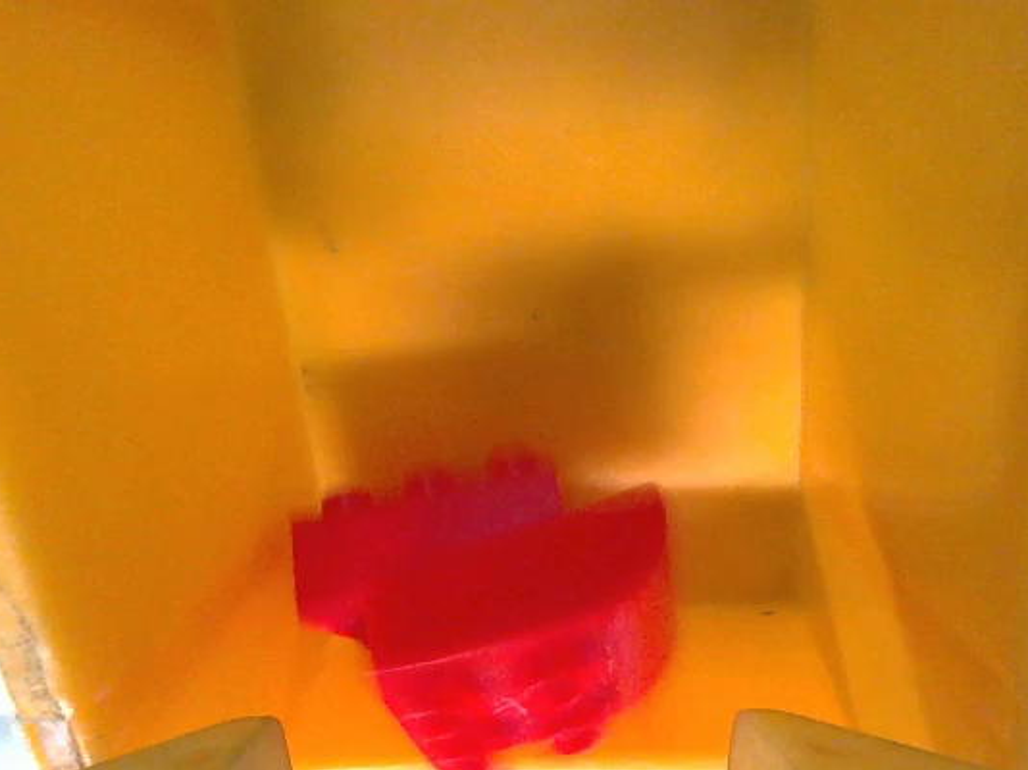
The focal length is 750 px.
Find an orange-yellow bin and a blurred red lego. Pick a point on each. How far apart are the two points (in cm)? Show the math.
Orange-yellow bin: at (70, 385), depth ≈ 8.9 cm
Blurred red lego: at (493, 609), depth ≈ 10.8 cm
Gap across the image ≈ 5.9 cm
Depth gap = 10.8 - 8.9 = 1.9 cm
Total distance = √(gap across the image² + depth gap²) = √(5.9² + 1.9²) = 6.2 cm
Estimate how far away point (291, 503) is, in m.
0.145
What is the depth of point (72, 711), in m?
0.090
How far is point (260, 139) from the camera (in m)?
0.136
